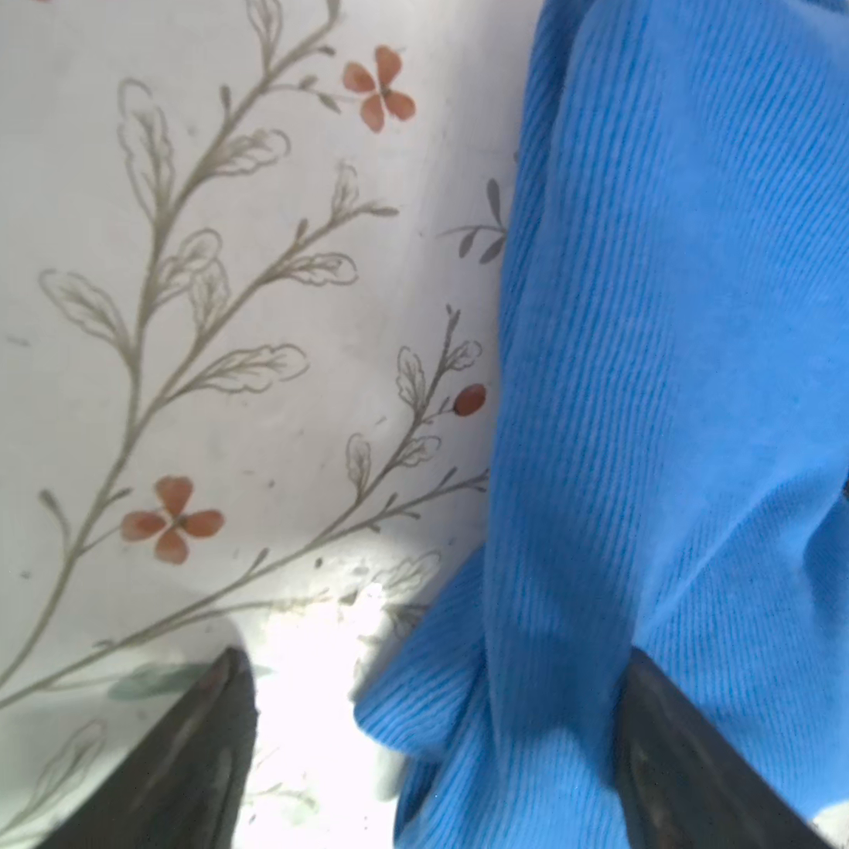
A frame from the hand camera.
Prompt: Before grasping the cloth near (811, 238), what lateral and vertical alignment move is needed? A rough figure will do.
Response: Right: 7 centimetres, up: 7 centimetres

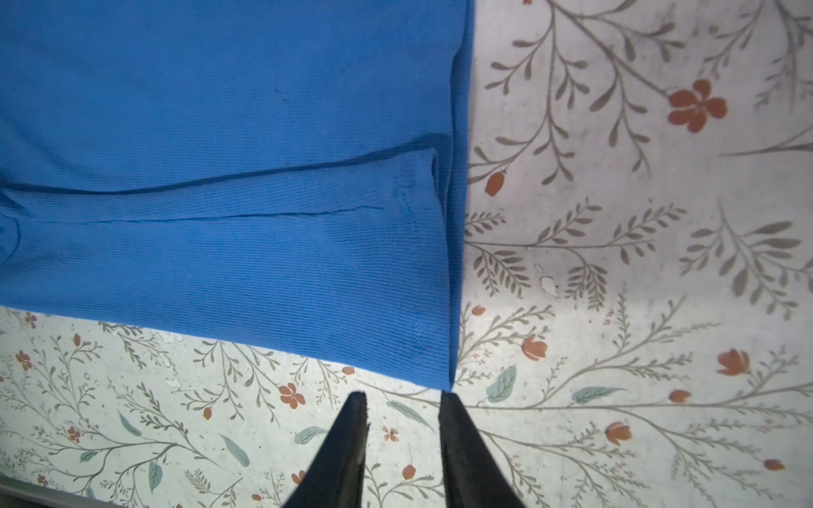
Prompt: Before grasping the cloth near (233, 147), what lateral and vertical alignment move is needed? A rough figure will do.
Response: Left: 9 centimetres, up: 6 centimetres

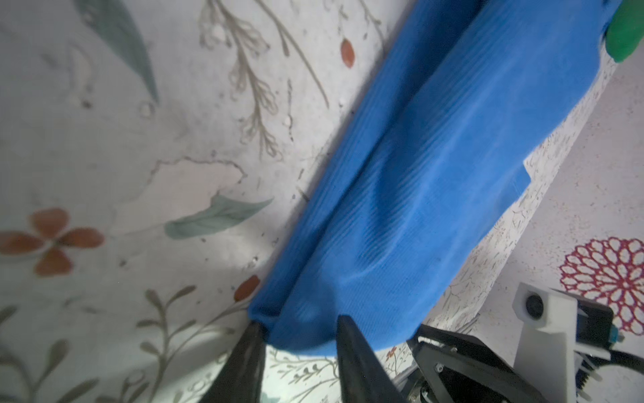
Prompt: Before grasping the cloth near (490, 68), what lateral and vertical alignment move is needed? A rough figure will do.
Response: Right: 7 centimetres, up: 9 centimetres

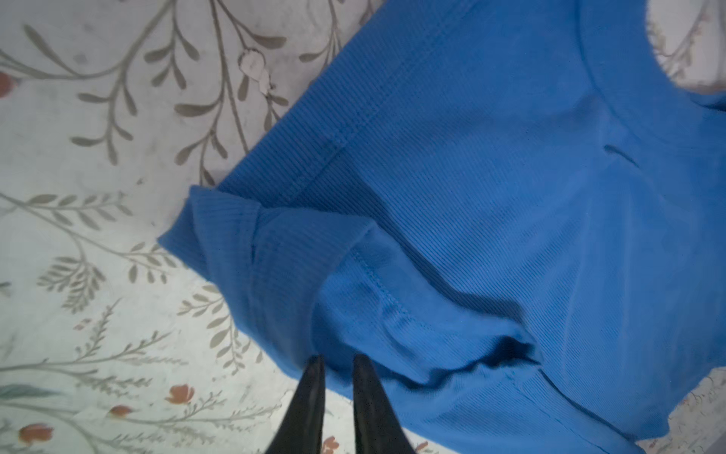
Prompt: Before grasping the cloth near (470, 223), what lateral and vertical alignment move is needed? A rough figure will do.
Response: Right: 6 centimetres, up: 3 centimetres

